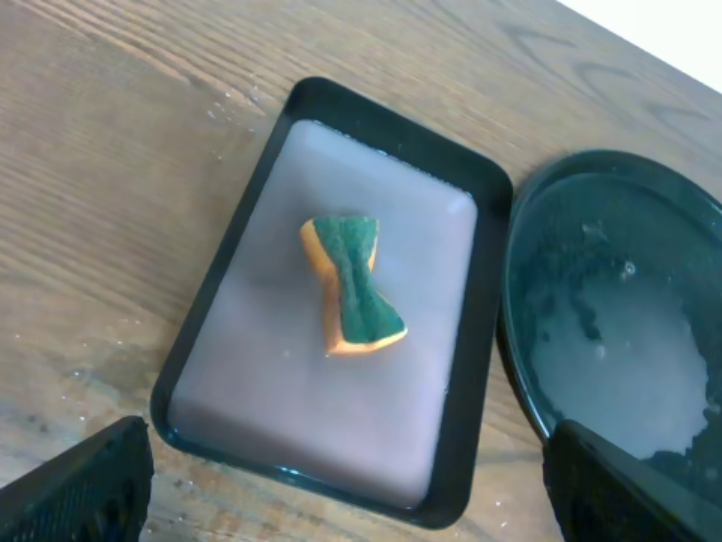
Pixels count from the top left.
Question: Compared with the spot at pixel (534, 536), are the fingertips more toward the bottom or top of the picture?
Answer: top

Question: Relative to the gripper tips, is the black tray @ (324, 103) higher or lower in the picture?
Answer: higher

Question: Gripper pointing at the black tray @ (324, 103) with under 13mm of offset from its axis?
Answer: no

